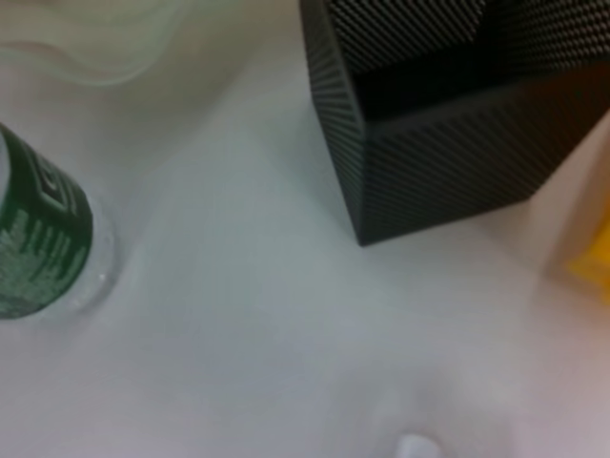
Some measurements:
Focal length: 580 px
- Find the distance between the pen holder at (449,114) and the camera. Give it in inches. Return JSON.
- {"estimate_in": 5.2}
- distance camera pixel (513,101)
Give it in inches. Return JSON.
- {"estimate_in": 5.2}
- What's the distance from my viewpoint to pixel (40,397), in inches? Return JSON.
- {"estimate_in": 8.8}
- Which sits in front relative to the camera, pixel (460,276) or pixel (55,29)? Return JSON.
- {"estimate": "pixel (460,276)"}
